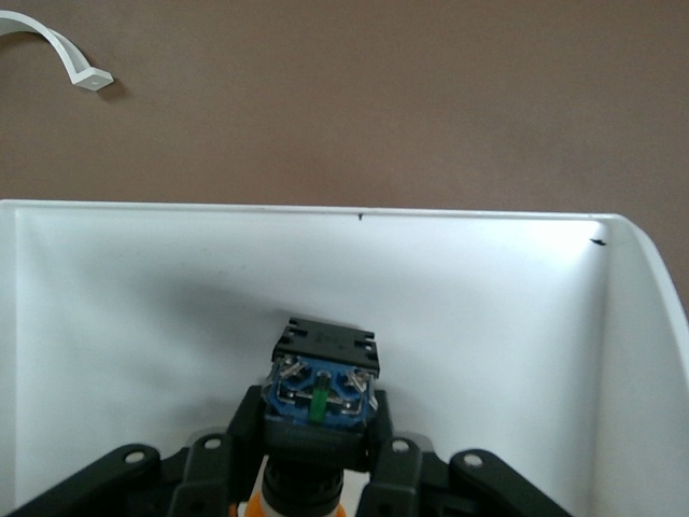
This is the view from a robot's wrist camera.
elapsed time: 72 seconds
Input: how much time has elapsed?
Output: 72 seconds have elapsed.
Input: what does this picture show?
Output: a black gripper is holding a small black and blue part with a green piece on it, over a white bin.
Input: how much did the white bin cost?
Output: can't tell from the photo
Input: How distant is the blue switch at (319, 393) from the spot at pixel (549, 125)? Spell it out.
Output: Thirty-three centimetres
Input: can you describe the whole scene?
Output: black gripper fingers reach up from the bottom edge, holding a small black and blue component above a white plastic bin. the bin sits against a plain brown surface, and a curved white piece is visible in the top left corner.
